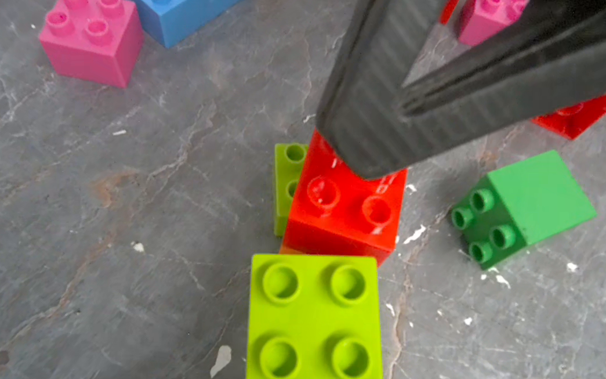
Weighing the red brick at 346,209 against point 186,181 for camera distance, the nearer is the red brick at 346,209.
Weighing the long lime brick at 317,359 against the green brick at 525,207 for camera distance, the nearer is the long lime brick.
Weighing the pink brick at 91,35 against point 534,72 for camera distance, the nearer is point 534,72.
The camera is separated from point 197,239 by 0.163 meters.
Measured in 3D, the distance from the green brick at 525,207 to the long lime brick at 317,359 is 0.113 meters.
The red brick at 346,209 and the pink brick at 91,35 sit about 0.134 meters from each other.
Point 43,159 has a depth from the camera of 0.170 meters.
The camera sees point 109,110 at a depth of 0.185 meters.
